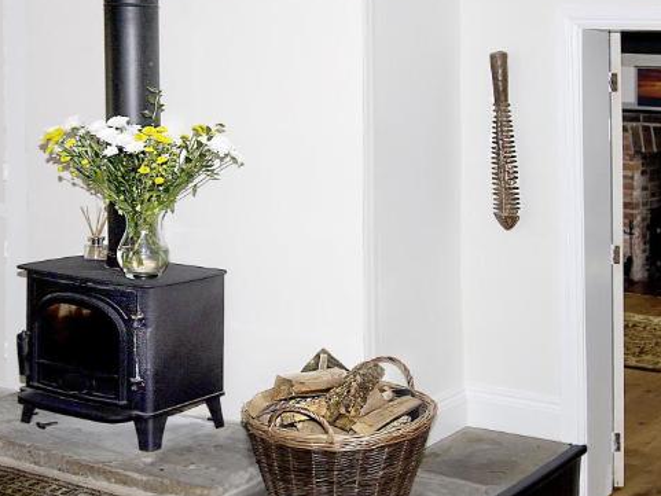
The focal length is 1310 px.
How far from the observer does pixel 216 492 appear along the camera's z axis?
13.8 ft

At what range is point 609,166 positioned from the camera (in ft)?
16.7

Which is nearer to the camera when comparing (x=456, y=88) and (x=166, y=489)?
(x=166, y=489)

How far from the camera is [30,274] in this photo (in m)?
4.70

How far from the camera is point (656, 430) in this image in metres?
6.34

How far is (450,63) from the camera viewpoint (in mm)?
4971

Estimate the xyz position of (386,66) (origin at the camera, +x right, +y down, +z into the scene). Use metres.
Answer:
(0.20, -0.63, 4.58)

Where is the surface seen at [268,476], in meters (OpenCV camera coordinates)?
(-0.19, 0.70, 4.03)

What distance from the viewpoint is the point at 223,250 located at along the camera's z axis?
191 inches

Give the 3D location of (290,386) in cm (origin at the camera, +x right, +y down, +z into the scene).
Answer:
(-13, 45, 423)

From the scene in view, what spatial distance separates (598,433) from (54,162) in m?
2.33

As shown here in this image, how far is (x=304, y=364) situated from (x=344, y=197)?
617mm

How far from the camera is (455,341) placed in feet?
16.8

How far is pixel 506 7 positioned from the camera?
4918 mm

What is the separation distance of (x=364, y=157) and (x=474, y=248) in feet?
2.64

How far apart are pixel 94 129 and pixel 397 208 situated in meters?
1.10

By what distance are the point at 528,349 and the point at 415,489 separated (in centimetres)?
90

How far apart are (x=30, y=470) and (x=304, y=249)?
3.99 feet

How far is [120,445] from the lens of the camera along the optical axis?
459 cm

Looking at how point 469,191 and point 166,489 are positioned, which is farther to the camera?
point 469,191
